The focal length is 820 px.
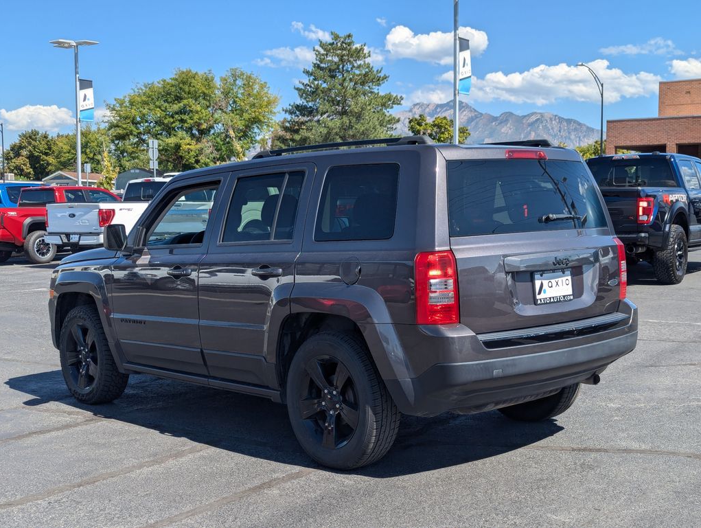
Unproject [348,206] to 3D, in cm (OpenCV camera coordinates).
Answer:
(-1, -33, 473)

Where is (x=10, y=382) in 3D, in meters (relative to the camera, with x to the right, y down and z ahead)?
(-3.08, 1.07, 7.39)

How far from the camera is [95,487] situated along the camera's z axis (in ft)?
14.8

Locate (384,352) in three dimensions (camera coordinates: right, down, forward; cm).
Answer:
(18, 47, 432)

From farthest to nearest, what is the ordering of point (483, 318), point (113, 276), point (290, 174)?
point (113, 276), point (290, 174), point (483, 318)

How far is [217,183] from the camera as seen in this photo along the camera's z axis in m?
5.68

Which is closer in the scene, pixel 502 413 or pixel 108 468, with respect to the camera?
pixel 108 468

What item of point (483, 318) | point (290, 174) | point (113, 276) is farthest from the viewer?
point (113, 276)

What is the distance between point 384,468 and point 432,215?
152 centimetres

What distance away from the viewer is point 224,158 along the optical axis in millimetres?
68246

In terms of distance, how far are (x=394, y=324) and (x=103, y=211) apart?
47.4 feet

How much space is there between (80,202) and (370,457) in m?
15.3

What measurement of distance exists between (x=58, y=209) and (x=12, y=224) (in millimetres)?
2672

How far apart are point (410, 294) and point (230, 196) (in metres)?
1.82

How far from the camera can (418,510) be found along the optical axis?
4043 mm

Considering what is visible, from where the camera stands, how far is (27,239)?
20.4m

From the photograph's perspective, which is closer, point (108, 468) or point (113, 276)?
point (108, 468)

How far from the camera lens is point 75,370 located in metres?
6.70

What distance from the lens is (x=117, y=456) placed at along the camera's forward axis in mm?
5089

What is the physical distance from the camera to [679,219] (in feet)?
44.8

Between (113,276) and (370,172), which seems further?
(113,276)

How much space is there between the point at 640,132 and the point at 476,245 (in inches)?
1757

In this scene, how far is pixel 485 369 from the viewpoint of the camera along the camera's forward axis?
13.8ft
